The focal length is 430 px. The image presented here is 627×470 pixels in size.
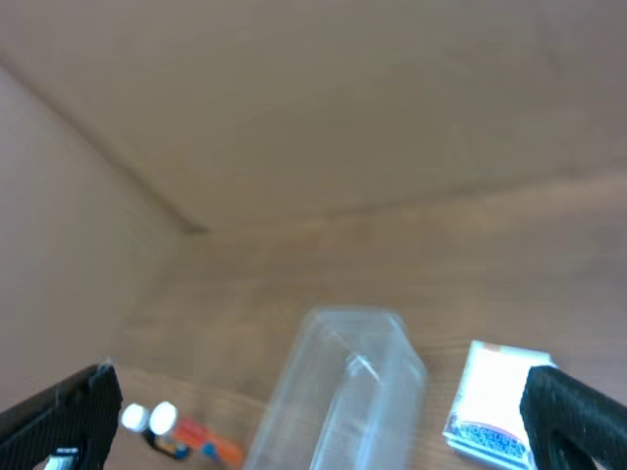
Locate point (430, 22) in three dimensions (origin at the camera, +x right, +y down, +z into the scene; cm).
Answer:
(13.9, -25.2, 49.9)

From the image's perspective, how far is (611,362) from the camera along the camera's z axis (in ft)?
1.35

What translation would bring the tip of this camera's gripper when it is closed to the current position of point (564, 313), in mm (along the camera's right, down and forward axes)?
(279, 53, 371)

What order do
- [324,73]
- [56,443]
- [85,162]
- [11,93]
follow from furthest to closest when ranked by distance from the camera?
1. [85,162]
2. [11,93]
3. [324,73]
4. [56,443]

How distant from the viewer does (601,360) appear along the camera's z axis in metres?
0.42

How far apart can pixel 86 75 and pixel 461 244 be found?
0.74 metres

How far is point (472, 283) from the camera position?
56.0 cm

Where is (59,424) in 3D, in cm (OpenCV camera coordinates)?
(-4.5, 3.4, 7.5)

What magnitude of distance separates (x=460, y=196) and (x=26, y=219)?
0.87 metres

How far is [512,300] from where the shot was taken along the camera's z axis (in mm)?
512

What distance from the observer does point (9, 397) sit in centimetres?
85.7

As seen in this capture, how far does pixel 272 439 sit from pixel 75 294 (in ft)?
2.16

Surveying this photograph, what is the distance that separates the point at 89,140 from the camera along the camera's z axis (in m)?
0.98

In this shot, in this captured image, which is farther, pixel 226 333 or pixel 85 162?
pixel 85 162

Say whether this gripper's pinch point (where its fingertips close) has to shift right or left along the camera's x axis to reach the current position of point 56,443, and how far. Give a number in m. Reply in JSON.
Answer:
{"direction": "left", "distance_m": 0.046}

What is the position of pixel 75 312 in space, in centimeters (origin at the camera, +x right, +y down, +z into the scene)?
(-53.6, 17.5, 95.0)

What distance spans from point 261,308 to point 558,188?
0.51m

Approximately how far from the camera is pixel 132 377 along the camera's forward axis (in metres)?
0.86

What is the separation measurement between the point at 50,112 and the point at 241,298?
59.3 cm

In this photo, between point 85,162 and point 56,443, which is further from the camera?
point 85,162

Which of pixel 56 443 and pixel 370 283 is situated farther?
pixel 370 283

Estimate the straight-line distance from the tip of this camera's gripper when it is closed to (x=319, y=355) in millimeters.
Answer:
477

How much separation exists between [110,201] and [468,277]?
32.91 inches

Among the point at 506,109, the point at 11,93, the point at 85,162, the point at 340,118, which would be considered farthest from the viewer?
the point at 85,162

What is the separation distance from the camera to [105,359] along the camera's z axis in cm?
97.3

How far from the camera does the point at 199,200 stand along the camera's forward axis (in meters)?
1.00

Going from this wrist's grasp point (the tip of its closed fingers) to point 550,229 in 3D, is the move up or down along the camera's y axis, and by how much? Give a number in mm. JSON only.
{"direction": "up", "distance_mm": 42}
